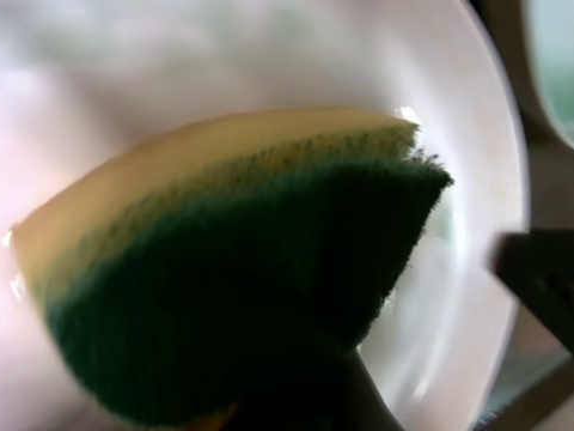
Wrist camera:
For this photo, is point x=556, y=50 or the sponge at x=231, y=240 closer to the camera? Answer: The sponge at x=231, y=240.
